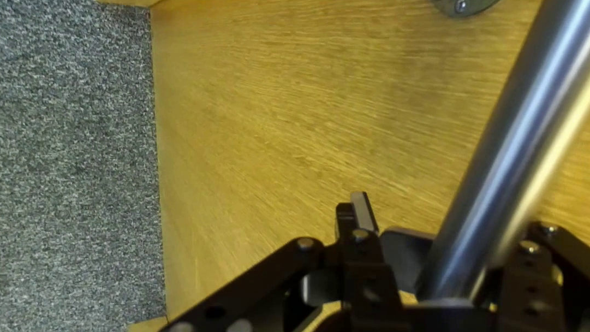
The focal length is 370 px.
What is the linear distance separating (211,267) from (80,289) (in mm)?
636

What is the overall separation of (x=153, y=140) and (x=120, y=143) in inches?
3.24

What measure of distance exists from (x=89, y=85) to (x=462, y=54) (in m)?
0.940

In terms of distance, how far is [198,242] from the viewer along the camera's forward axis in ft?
2.280

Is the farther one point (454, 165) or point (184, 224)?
point (184, 224)

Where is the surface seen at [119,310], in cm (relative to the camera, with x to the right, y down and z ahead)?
(-52.5, 43.5, 110.5)

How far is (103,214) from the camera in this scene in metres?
1.006

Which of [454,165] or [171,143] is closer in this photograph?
[454,165]

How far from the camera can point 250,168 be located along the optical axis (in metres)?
0.432

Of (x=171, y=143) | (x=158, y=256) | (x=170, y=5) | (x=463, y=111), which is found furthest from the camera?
(x=158, y=256)

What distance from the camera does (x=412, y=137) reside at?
21.2 centimetres

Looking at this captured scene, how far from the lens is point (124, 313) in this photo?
3.651 feet

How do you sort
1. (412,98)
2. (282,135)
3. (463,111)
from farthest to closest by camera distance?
(282,135) > (412,98) > (463,111)

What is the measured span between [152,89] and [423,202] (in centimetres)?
91.6

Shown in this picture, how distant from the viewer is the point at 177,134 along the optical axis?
2.541 ft

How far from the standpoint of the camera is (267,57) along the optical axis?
37.1 centimetres

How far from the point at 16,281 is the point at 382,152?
1.099 metres

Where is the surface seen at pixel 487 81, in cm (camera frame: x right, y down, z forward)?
(8.7, -3.9, 17.2)

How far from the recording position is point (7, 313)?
3.154ft

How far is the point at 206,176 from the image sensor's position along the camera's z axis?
0.610 meters

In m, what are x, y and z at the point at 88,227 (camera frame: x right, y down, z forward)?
(-0.557, 0.168, 0.996)

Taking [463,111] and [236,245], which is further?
[236,245]

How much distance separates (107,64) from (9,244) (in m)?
0.514
